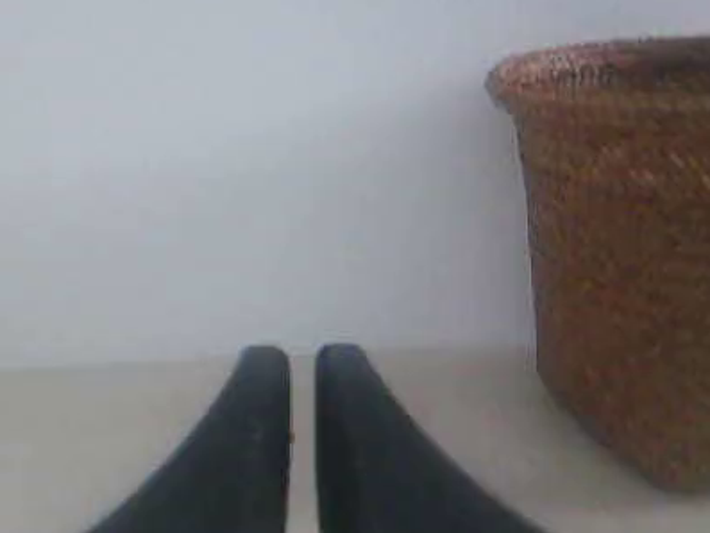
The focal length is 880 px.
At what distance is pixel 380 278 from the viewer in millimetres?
675

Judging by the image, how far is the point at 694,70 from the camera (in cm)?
63.8

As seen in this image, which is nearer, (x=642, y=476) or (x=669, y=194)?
(x=669, y=194)

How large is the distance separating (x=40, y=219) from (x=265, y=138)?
17.6 cm

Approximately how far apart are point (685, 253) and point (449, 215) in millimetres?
217

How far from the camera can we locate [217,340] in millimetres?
681

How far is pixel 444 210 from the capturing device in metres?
0.660

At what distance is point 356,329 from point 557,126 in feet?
0.867

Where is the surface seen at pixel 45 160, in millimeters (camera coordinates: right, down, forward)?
(-223, -76, 621)

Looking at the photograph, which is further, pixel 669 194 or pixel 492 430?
pixel 492 430

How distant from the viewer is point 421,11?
2.002 feet

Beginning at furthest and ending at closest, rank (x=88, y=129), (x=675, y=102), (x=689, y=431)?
1. (x=88, y=129)
2. (x=689, y=431)
3. (x=675, y=102)

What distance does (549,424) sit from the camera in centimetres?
58.7

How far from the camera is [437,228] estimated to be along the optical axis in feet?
2.180

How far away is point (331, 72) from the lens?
619 millimetres

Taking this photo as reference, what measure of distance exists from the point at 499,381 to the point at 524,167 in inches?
6.69

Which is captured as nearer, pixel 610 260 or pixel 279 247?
pixel 610 260

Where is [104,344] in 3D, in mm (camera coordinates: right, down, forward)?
(-193, 60, 674)

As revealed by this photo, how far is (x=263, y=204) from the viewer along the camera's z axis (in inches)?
25.46

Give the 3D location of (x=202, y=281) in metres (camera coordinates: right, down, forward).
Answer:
(-0.115, 0.012, 0.663)

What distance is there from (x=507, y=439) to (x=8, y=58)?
42.2 centimetres

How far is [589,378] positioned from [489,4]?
0.263 meters

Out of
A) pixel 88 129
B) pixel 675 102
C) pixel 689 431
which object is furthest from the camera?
pixel 88 129
